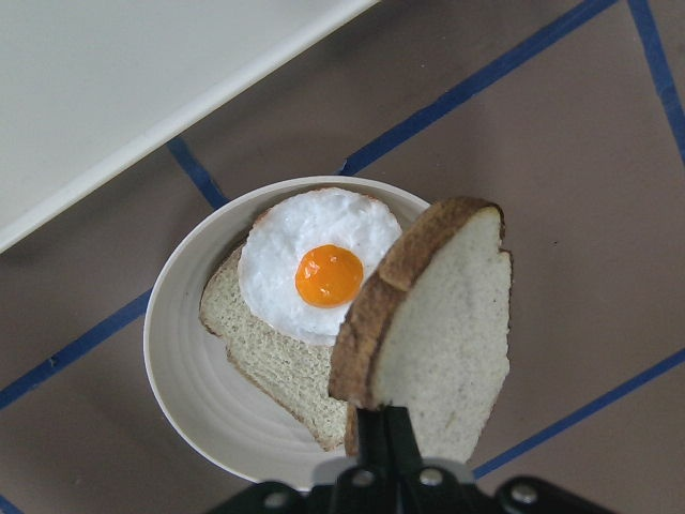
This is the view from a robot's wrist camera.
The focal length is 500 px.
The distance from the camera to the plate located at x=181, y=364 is 11.2 inches.
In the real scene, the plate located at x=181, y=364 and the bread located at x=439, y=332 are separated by 6.8 inches, point to point.
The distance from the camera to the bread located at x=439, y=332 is 6.7 inches.
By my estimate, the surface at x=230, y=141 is 10.3 inches from the camera.
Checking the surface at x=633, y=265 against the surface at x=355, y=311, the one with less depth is the surface at x=355, y=311.
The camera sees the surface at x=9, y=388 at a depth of 11.6 inches.
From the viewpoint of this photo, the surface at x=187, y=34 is 9.5 inches away.
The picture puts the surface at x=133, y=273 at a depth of 11.0 inches.
